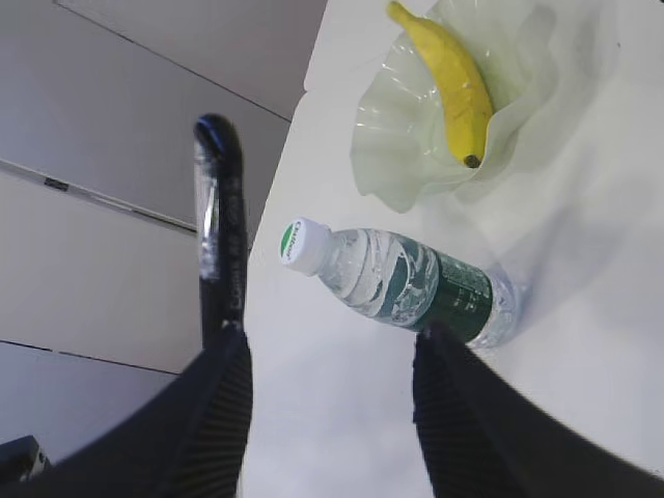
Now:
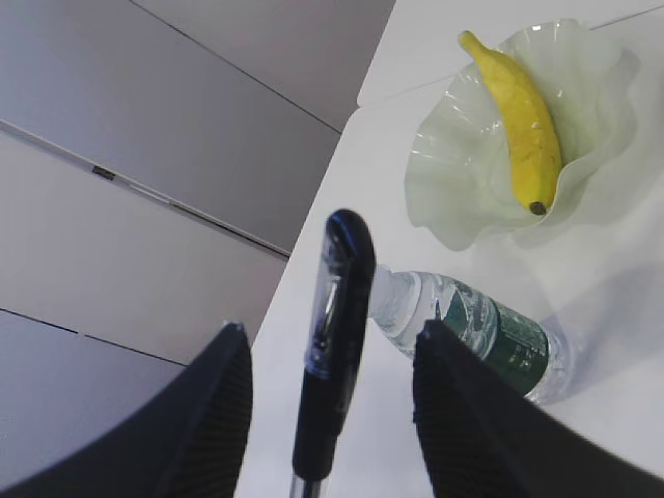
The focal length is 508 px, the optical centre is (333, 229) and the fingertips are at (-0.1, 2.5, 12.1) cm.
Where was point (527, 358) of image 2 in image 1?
[471, 301]
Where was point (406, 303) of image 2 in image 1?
[352, 262]
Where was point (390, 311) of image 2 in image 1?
[337, 271]
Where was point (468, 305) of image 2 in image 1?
[410, 256]
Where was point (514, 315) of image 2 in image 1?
[455, 262]
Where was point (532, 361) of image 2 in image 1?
[477, 303]
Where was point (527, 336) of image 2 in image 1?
[470, 280]
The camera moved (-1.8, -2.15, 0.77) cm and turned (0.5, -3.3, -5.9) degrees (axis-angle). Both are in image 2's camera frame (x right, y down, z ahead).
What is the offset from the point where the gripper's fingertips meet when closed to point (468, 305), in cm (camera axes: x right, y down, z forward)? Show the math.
In image 1: (410, 256)
Lens distortion: small
Corrected for the turn = (410, 256) rotated by (-0.5, 3.3, 5.9) degrees = (437, 270)
Disparity in y = 270 - 305 = -35 px
Pixels from centre = 270 - 229 = 41 px
Depth = (focal length · move down - pixels from centre · move ahead) / disparity = (508 · (-2.15) - 41 · 0.77) / (-35) = (-1092.2 - 31.57) / (-35) = -1123.77 / (-35) = 32.1 cm
Right of the camera = (x - centre x) · depth / focal length = (468 - 333) · 32.1 / 508 = 8.5 cm
Down from the camera = (y - centre y) · depth / focal length = (305 - 229) · 32.1 / 508 = 4.8 cm
From the fingertips = (right, down, depth) - fingertips = (8.5, 4.8, 32.1) - (-0.1, 2.5, 12.1) = (8.6, 2.3, 20.0) cm
Between the fingers? no
